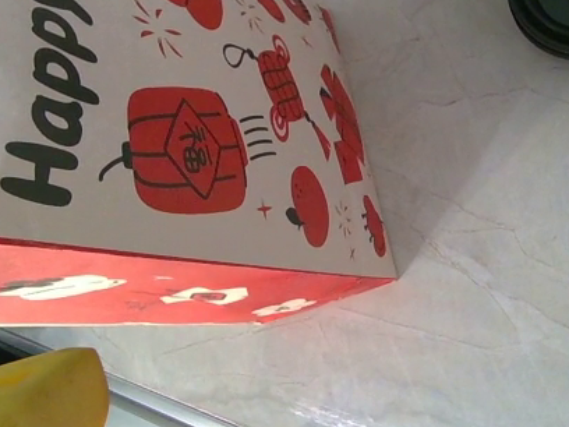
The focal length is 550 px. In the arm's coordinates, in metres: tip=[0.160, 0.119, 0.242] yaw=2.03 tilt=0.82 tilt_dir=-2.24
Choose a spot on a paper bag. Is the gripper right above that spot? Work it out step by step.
Paper bag: at (161, 165)
Where the gripper would land: (549, 332)
Offset right in the image ≈ -0.084 m
Offset up in the image ≈ 0.056 m
Image right, in the arm's axes = (cos(yaw), sin(yaw)) = (cos(2.03), sin(2.03)) = (-0.443, 0.896)
Image up, in the arm's axes = (-sin(yaw), cos(yaw)) = (-0.896, -0.443)
Move = offset right · image right + offset up · image up = -0.084 · (-0.443, 0.896) + 0.056 · (-0.896, -0.443) = (-0.013, -0.100) m
New position = tip + move = (0.160, 0.119) + (-0.013, -0.100) = (0.147, 0.019) m
Length of the move = √((-0.013)² + (-0.100)²) = 0.101 m
Lined up (within 0.02 m)? 0.101 ≥ 0.02, so no
